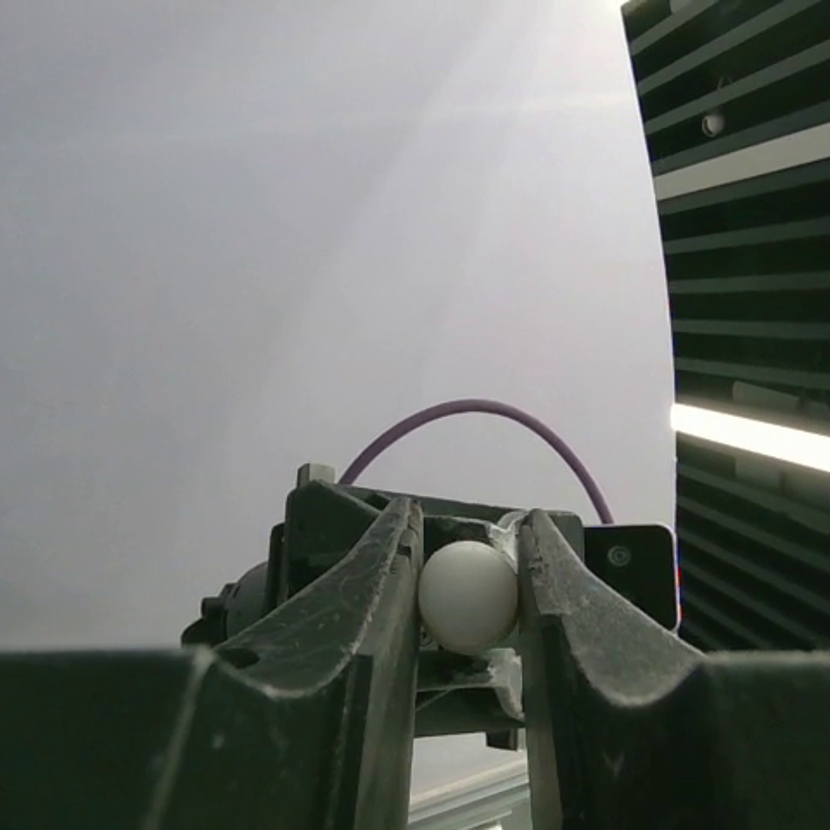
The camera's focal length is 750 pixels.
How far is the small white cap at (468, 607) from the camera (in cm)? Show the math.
Actual span ≈ 2.0 cm
Edge pixels: (468, 542), (468, 654)
Apparent span = 654 - 542 = 112 px
Distance = focal length * actual span / apparent span = 750 * 2.0 / 112 = 13.4 cm
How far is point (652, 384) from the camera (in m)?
0.865
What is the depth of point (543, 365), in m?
0.829
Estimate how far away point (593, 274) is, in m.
0.828
